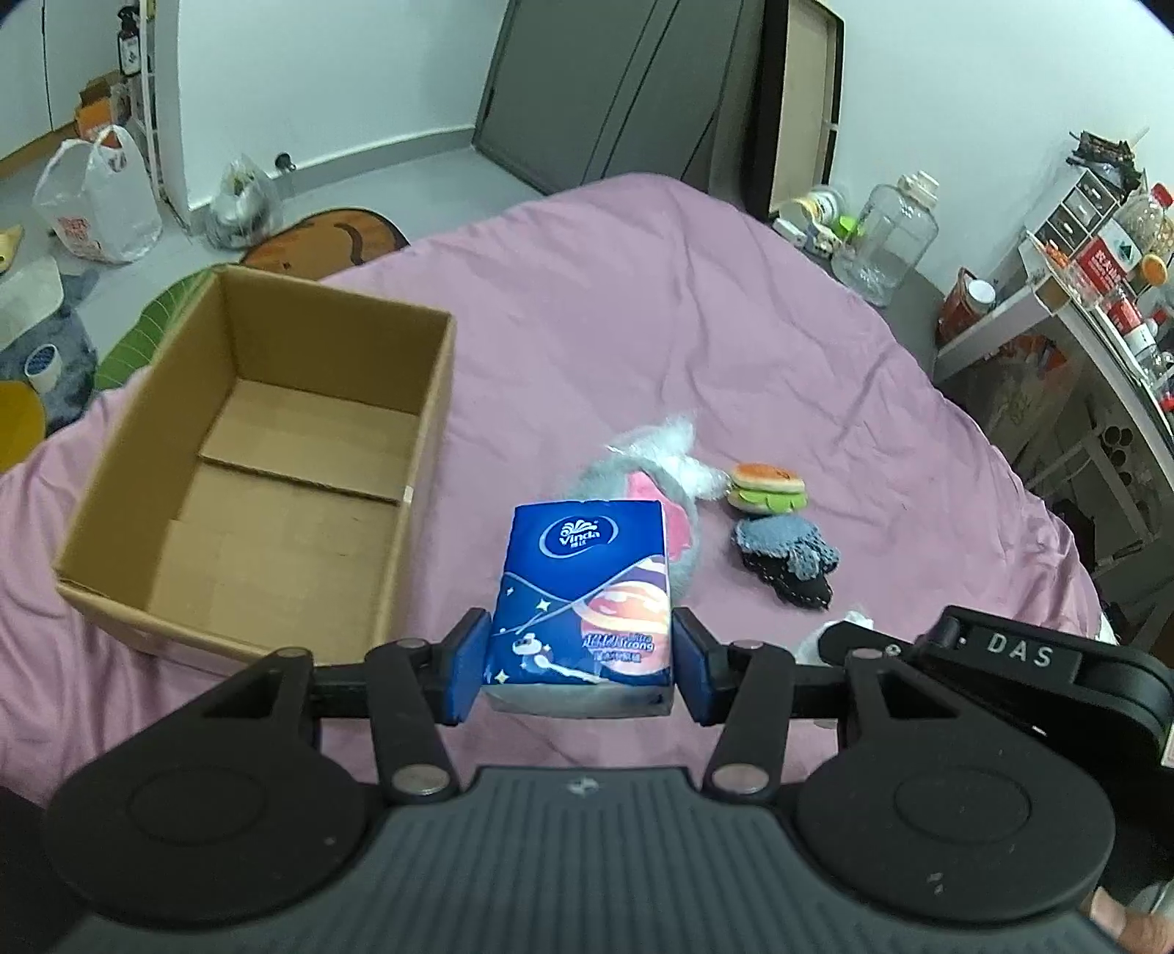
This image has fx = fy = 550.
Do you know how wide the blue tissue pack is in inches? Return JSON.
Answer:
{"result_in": 1.8}
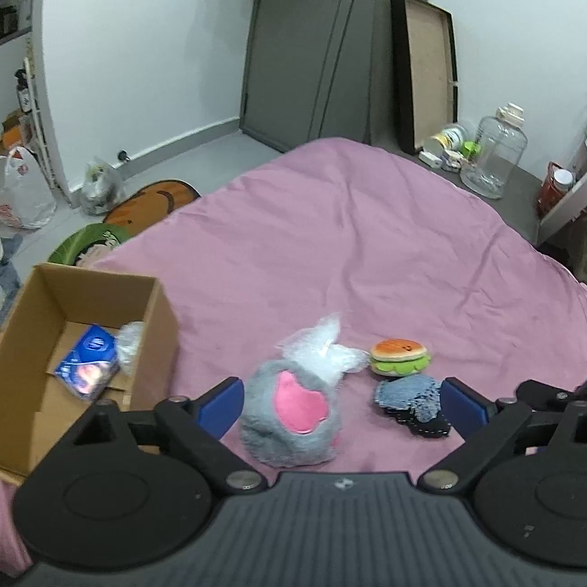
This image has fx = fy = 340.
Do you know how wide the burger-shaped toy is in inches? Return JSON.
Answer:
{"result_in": 1.5}
